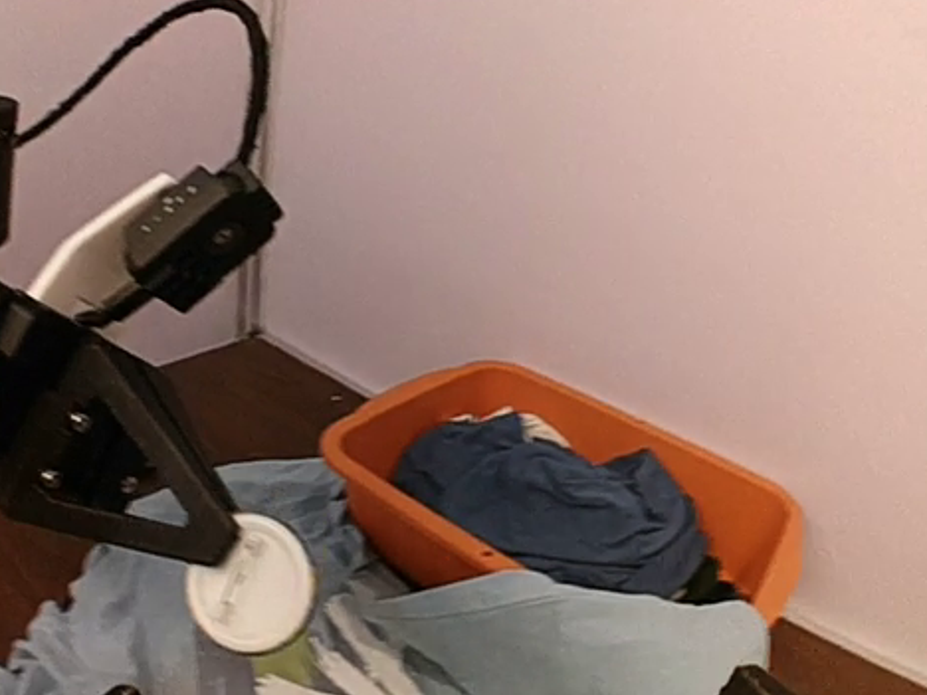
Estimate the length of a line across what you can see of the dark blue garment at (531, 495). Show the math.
Actual size: about 29.4 cm
Endpoints: (403, 460), (707, 544)
Apparent size = sqrt((707 - 403)^2 + (544 - 460)^2) = 315 px
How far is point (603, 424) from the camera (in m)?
0.661
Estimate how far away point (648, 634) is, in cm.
38.2
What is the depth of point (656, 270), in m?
0.607
